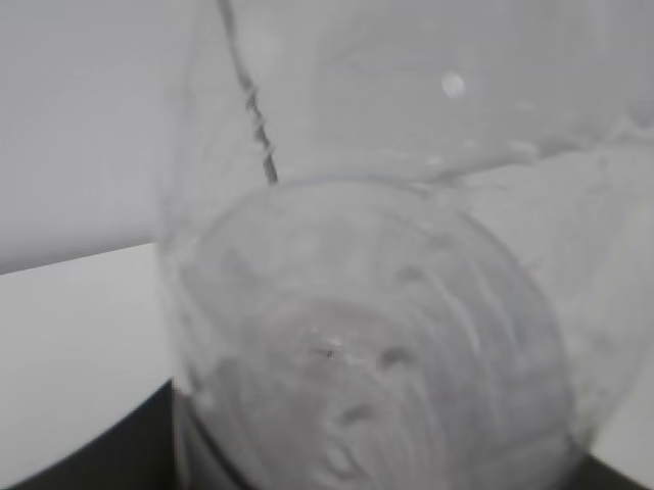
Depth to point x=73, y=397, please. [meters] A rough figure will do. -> 0.28 metres
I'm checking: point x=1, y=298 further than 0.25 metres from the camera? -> Yes
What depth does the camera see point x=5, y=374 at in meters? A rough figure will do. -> 0.31 metres
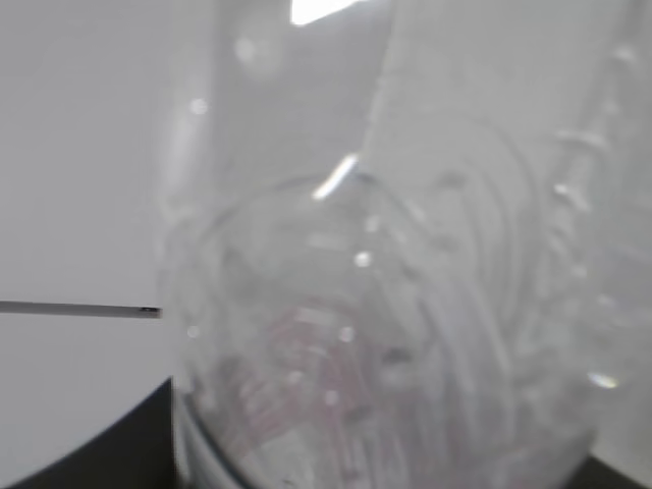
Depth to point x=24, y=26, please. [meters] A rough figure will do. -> 0.35 metres
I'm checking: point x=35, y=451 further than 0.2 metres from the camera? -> Yes
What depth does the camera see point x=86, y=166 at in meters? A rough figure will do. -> 0.36 metres
